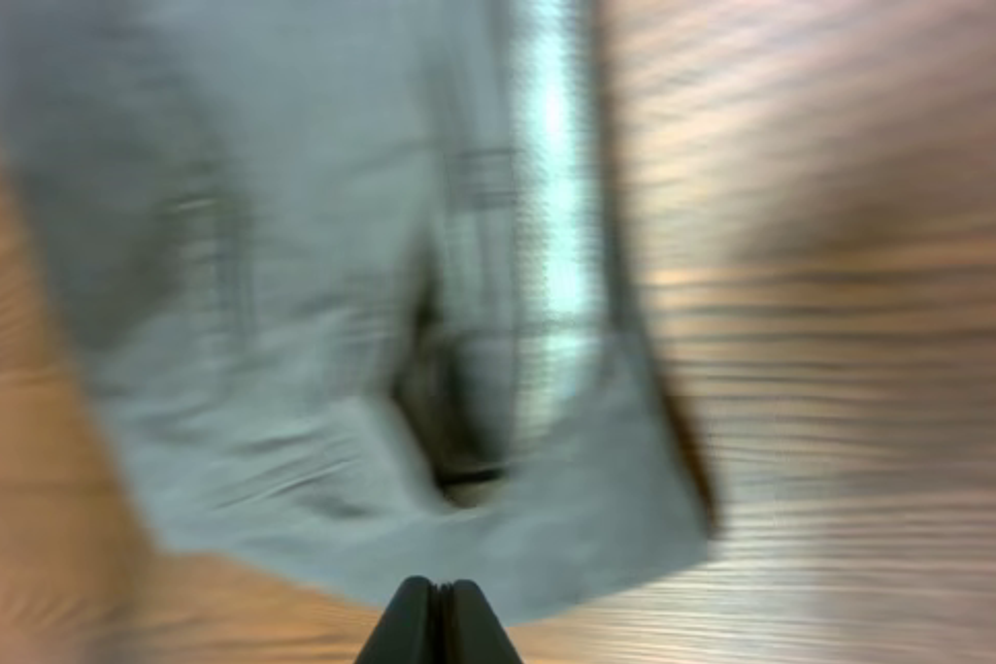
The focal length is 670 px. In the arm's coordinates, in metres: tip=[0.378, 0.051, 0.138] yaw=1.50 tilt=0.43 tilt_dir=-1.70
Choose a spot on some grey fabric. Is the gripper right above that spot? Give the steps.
Grey fabric: pixel (258, 145)
Spot straight below the gripper: (630, 312)
Gap right in the image: about -0.150 m
Gap up in the image: about 0.047 m
Image right, in the arm's axes = (cos(yaw), sin(yaw)) = (cos(1.50), sin(1.50)) = (0.071, 0.997)
Image up, in the arm's axes = (-sin(yaw), cos(yaw)) = (-0.997, 0.071)
Move = gap right * image right + gap up * image up = -0.150 * (0.071, 0.997) + 0.047 * (-0.997, 0.071) = (-0.058, -0.146) m
Target = tip + move = (0.378, 0.051) + (-0.058, -0.146) = (0.320, -0.095) m
Distance to move = sqrt((-0.058)^2 + (-0.146)^2) = 0.157 m
Lined up (within 0.02 m)? 0.157 >= 0.02, so no
